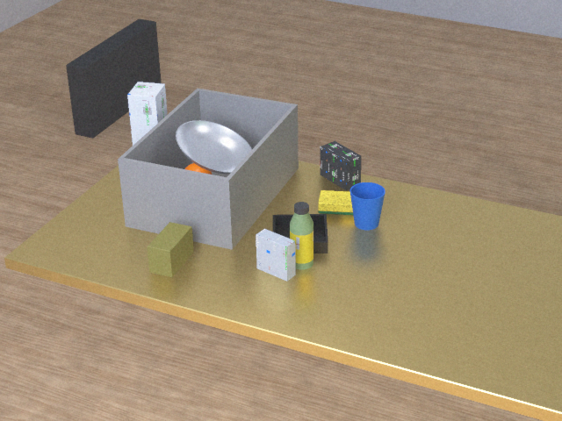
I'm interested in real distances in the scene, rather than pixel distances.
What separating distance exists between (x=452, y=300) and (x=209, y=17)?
3.52m

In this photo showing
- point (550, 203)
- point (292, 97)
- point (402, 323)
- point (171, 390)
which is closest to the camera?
point (402, 323)

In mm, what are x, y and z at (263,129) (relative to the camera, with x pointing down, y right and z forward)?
(-193, -41, 2535)

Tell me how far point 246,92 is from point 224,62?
1.123 feet

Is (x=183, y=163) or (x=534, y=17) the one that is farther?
(x=534, y=17)

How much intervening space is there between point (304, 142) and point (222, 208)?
198.7cm

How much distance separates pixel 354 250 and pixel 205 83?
2.54 metres

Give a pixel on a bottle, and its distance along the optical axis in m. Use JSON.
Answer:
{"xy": [302, 236], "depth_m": 2.154}

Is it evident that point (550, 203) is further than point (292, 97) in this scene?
No

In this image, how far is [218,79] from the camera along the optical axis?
4704 mm

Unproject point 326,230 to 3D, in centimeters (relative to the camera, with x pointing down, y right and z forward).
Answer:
(4.2, 9.6, 227.3)

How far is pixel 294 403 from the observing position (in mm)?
2881

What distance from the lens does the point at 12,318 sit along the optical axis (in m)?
3.23

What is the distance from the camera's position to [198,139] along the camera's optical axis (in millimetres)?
2439

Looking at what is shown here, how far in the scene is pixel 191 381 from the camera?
2.97 meters

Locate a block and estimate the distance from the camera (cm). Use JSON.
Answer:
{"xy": [170, 249], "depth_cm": 215.0}

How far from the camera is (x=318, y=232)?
2.31 meters

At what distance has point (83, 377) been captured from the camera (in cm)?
299.1

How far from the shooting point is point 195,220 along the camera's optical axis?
89.19 inches
